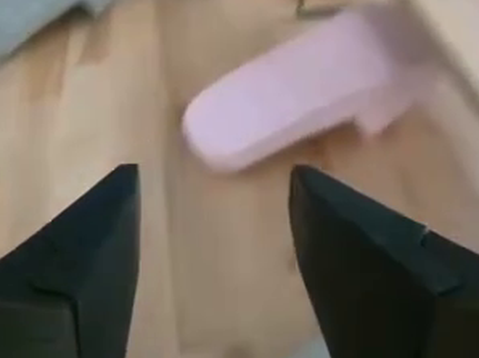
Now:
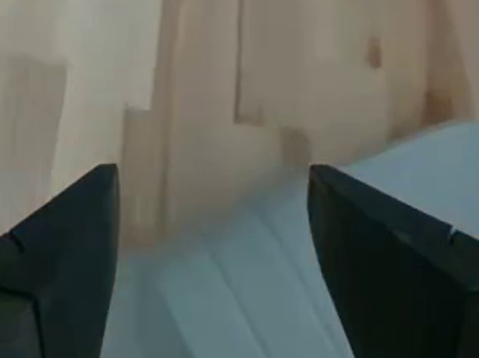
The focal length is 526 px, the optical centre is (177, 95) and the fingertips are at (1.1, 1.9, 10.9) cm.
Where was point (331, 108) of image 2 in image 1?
[264, 317]
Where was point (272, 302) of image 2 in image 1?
out of view
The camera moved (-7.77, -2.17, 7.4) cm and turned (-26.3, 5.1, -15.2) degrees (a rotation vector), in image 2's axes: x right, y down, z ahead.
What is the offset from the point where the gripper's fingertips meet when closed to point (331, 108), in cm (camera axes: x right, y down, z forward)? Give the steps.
In image 1: (264, 317)
Lens distortion: small
With the camera's turn undone = (264, 317) rotated by (26.3, -5.1, 15.2) degrees = (186, 73)
Disparity in x = 186 - 331 = -145 px
Pixels from centre = 186 - 177 = 9 px
Depth = (focal length × move right - pixels from centre × move ahead) / disparity = (526 × (-7.77) - 9 × 7.4) / (-145) = (-4087.02 - 66.6) / (-145) = -4153.62 / (-145) = 28.6 cm
Right of the camera = (x - centre x) × depth / focal length = (331 - 177) × 28.6 / 526 = 8.4 cm
Down from the camera = (y - centre y) × depth / focal length = (108 - 95) × 28.6 / 526 = 0.7 cm
Offset = (right, down, depth) - fingertips = (8.4, 0.7, 28.6) - (1.1, 1.9, 10.9) = (7.3, -1.2, 17.7) cm
If I closed now, would that point be between the fingertips? no
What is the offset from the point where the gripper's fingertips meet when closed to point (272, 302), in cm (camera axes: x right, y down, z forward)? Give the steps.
In image 1: out of view, so can't triangulate
Depth ≈ 22.1 cm
Right of the camera = (x - centre x) × depth / focal length = (272 - 177) × 22.1 / 526 = 4.0 cm
Down from the camera = (y - centre y) × depth / focal length = (302 - 95) × 22.1 / 526 = 8.7 cm
Offset = (right, down, depth) - fingertips = (4.0, 8.7, 22.1) - (1.1, 1.9, 10.9) = (2.9, 6.8, 11.2) cm
If I closed now, would that point be between the fingertips? no
